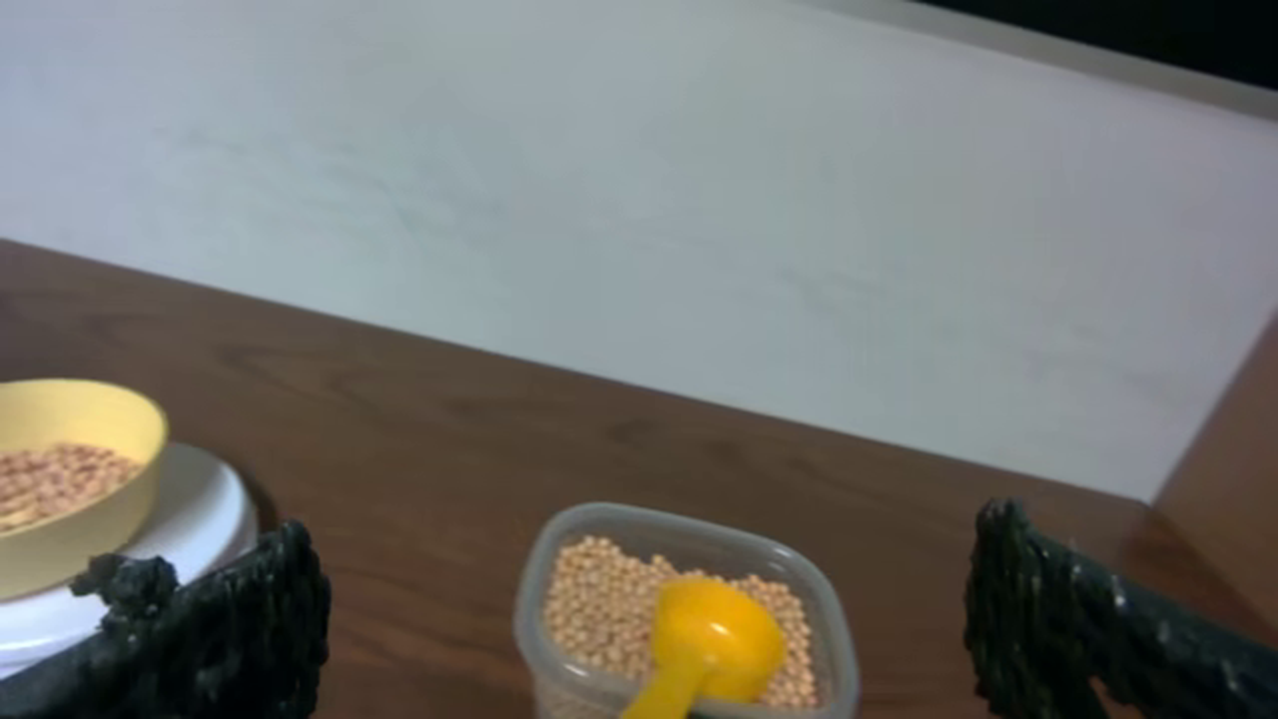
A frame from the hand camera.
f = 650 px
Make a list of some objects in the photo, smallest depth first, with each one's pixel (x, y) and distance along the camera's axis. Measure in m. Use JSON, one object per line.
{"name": "clear plastic container", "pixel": [566, 688], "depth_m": 0.267}
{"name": "yellow plastic scoop", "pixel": [709, 638], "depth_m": 0.304}
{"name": "yellow bowl", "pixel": [38, 414], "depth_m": 0.328}
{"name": "white plate", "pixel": [202, 518], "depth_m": 0.336}

